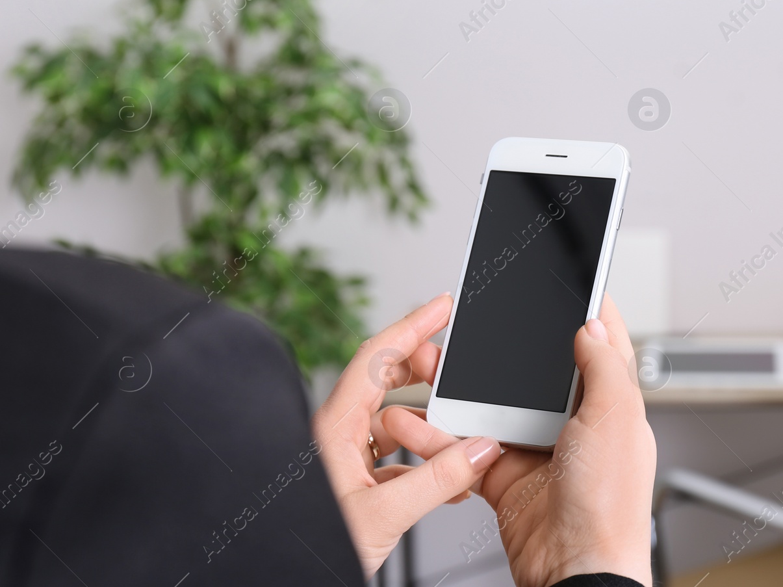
**Which is the more distant of the spot at pixel (475, 320) and the spot at pixel (54, 276)?**
The spot at pixel (475, 320), it's more distant.

**Give the depth of the spot at pixel (577, 486) relative to the camera.**
Close to 42.3 cm.

**whats closer to the camera the phone white bezel or the spot at pixel (186, 450)**
The spot at pixel (186, 450) is the nearer one.

**Measure the phone white bezel at (561, 165) to the spot at pixel (186, 450), straight line.**
27.7 cm

